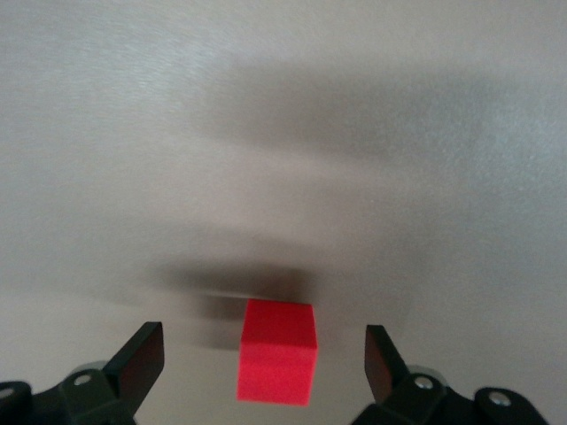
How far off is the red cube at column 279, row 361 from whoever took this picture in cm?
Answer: 15.1
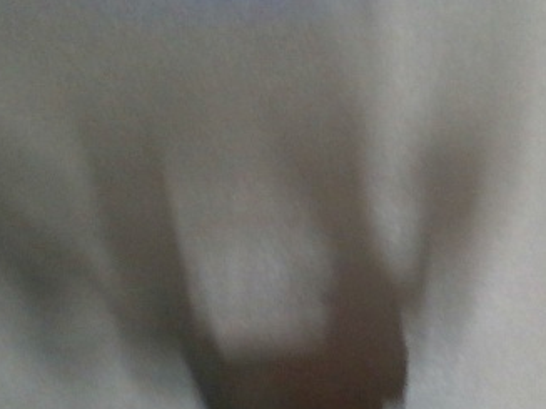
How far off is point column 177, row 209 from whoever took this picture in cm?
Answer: 14.6
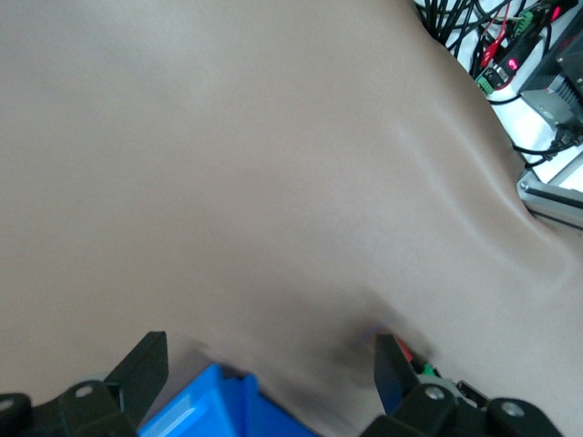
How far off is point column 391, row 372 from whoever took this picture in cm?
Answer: 12.3
